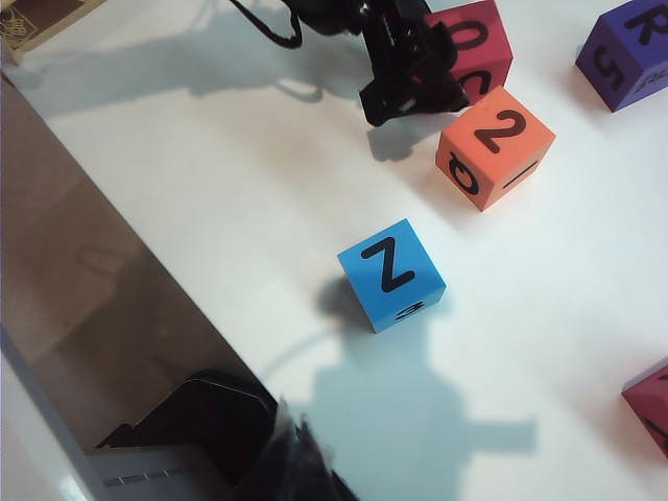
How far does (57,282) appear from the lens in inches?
46.28

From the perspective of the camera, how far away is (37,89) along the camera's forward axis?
42.1 centimetres

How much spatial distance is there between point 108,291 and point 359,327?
1003 mm

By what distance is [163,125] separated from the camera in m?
0.395

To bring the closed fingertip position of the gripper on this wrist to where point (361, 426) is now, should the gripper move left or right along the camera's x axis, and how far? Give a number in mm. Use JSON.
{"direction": "right", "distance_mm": 23}

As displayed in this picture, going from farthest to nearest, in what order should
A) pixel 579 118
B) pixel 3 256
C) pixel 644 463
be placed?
1. pixel 3 256
2. pixel 579 118
3. pixel 644 463

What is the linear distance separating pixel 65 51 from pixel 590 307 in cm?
48.0

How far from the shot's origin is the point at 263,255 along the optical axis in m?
0.354

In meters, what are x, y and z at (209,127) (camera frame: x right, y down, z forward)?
(-0.107, -0.099, 0.390)

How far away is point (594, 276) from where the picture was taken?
0.322 meters

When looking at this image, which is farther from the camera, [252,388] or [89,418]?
[89,418]

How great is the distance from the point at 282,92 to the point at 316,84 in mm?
29

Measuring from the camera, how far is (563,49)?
37.1 centimetres

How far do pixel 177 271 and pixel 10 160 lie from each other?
1239mm

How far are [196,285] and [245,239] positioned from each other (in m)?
0.049

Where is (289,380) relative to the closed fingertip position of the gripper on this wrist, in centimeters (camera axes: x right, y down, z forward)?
(-2.6, 5.3, 23.1)

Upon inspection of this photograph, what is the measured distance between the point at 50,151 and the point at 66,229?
0.236m

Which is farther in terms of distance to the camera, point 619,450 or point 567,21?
point 567,21

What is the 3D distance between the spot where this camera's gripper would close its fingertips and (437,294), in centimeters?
21.5

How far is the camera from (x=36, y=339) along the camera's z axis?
1.144m

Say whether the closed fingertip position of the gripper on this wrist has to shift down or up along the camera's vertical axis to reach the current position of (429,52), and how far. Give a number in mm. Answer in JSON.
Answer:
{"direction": "up", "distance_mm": 142}

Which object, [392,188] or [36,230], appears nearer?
[392,188]

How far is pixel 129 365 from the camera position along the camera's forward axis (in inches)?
43.29

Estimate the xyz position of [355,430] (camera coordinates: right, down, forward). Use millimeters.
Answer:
(10, 120, 313)

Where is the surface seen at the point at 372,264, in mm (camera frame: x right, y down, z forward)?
(20, 10, 291)

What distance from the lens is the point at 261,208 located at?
0.365m

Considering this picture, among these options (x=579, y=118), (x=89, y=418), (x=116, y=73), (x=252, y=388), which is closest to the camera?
(x=579, y=118)
